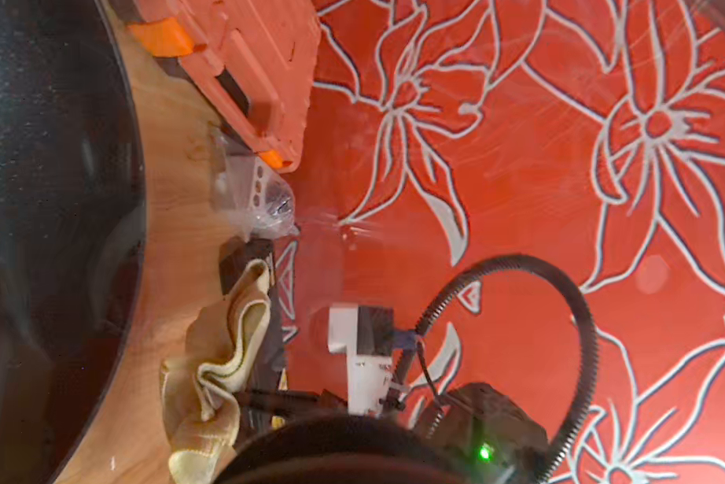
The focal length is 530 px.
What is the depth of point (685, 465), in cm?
64.2
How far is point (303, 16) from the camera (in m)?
0.586
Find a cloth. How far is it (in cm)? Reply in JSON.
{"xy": [204, 377], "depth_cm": 36.2}
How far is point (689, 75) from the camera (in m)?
0.595
